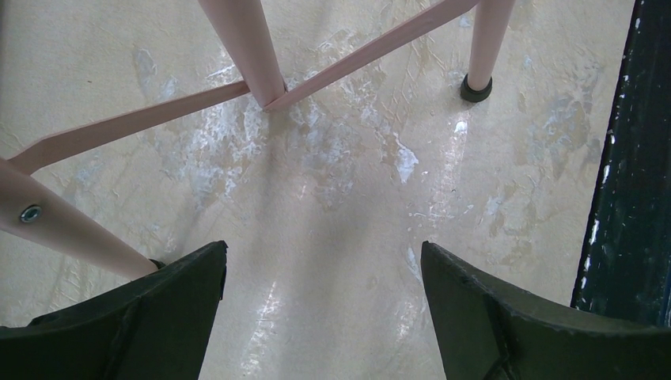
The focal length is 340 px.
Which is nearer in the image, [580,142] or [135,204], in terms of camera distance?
[135,204]

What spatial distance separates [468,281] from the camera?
0.097 metres

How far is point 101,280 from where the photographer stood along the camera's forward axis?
0.723 ft

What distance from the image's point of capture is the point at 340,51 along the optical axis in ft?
0.777

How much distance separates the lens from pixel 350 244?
232 millimetres

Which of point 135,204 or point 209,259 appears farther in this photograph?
point 135,204

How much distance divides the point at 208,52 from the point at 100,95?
3.02 inches

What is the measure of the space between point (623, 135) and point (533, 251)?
10.8cm

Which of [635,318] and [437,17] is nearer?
[437,17]

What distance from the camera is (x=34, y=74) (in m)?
0.222

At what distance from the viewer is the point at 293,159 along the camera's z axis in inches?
9.12

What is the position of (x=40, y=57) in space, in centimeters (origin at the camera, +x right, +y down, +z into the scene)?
(-19.9, -9.0, 22.3)

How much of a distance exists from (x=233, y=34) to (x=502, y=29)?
10.9cm

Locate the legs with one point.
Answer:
(245,48)

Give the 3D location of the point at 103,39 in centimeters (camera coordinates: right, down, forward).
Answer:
(-16.0, -10.3, 22.6)

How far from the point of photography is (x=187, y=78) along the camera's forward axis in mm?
229

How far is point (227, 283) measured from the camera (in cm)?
22.6

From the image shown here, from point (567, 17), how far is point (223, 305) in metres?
0.321
